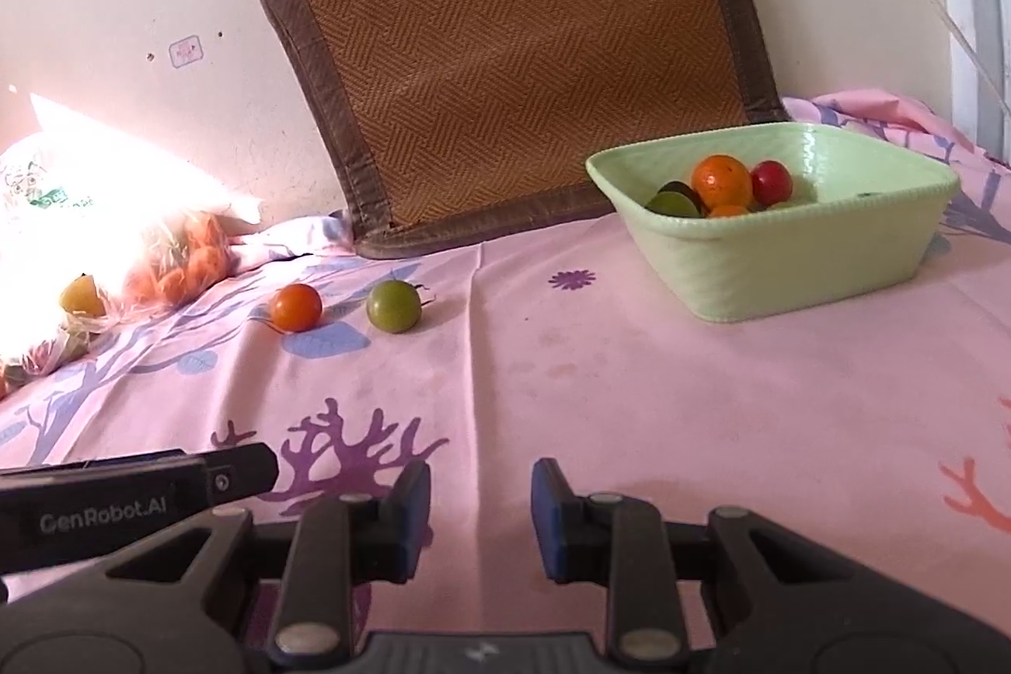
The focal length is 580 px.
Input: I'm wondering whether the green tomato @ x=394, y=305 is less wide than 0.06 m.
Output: Yes.
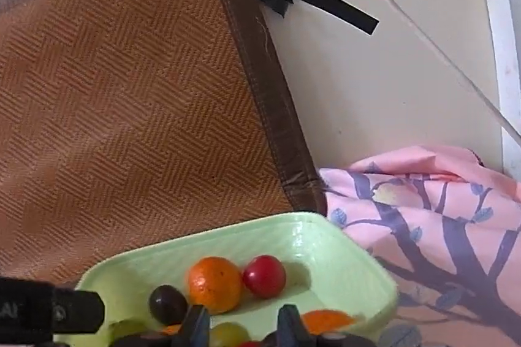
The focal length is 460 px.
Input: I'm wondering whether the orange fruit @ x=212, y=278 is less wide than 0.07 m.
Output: Yes.
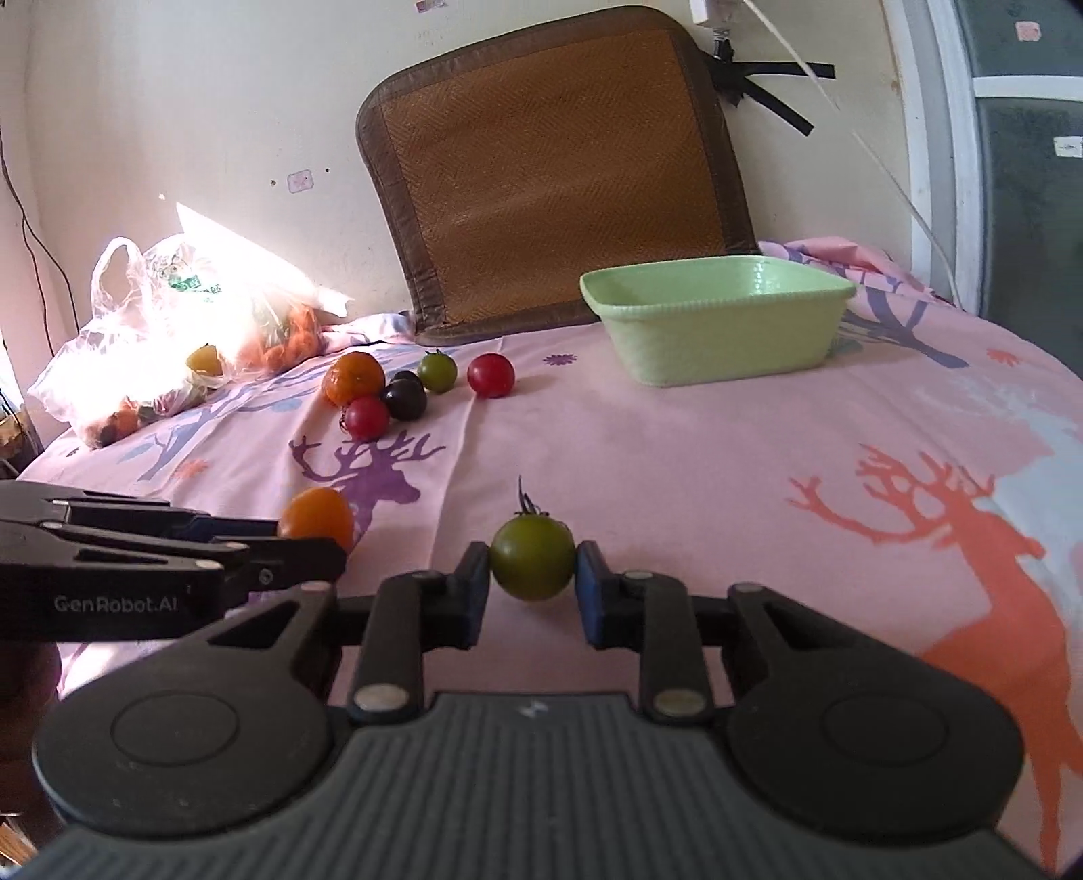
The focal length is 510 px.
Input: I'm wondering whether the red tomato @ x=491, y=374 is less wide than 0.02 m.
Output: No.
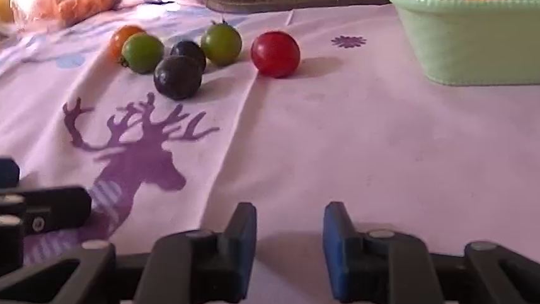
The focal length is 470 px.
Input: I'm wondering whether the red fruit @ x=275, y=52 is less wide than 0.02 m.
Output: No.
